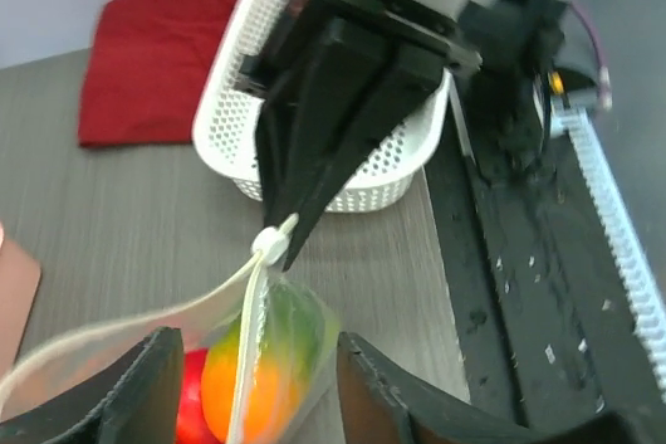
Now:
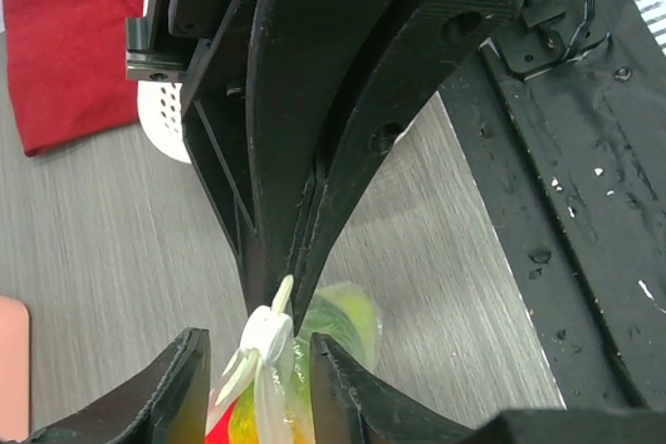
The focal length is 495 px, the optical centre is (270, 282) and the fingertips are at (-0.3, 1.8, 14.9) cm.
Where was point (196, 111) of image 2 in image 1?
[266, 114]
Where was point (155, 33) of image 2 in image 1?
[258, 64]
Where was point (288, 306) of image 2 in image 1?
[289, 234]
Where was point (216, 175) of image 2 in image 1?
[267, 153]
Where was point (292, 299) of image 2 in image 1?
[293, 232]
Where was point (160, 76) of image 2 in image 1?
[250, 90]
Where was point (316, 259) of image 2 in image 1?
[314, 213]
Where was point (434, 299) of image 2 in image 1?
[390, 331]
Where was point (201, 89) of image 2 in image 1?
[274, 101]
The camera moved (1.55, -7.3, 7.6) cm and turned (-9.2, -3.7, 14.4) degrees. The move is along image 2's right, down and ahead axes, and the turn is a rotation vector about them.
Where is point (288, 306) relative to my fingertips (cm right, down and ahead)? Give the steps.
In image 1: (289, 234)
Lens distortion: small
Without the rotation = (289, 234) rotated by (9.2, 3.7, -14.4) degrees = (299, 145)
Disparity in y = 145 - 306 = -161 px
Pixels from centre = 145 - 282 = -137 px
Depth = (focal length * move down - pixels from centre * move ahead) / disparity = (495 * (-7.3) - (-137) * 7.6) / (-161) = (-3613.5 - (-1041.2)) / (-161) = -2572.3 / (-161) = 16.0 cm
Right of the camera = (x - centre x) * depth / focal length = (288 - 270) * 16.0 / 495 = 0.6 cm
Down from the camera = (y - centre y) * depth / focal length = (306 - 282) * 16.0 / 495 = 0.8 cm
Offset = (right, down, depth) - fingertips = (0.6, 0.8, 16.0) - (-0.3, 1.8, 14.9) = (0.9, -1.0, 1.1) cm
Between the fingers? maybe
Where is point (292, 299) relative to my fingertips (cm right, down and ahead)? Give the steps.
In image 1: (293, 232)
Lens distortion: small
Without the rotation = (293, 232) rotated by (9.2, 3.7, -14.4) degrees = (302, 142)
Disparity in y = 142 - 299 = -157 px
Pixels from centre = 142 - 282 = -140 px
Depth = (focal length * move down - pixels from centre * move ahead) / disparity = (495 * (-7.3) - (-140) * 7.6) / (-157) = (-3613.5 - (-1064)) / (-157) = -2549.5 / (-157) = 16.2 cm
Right of the camera = (x - centre x) * depth / focal length = (292 - 270) * 16.2 / 495 = 0.7 cm
Down from the camera = (y - centre y) * depth / focal length = (299 - 282) * 16.2 / 495 = 0.6 cm
Offset = (right, down, depth) - fingertips = (0.7, 0.6, 16.2) - (-0.3, 1.8, 14.9) = (1.0, -1.2, 1.3) cm
Between the fingers? no
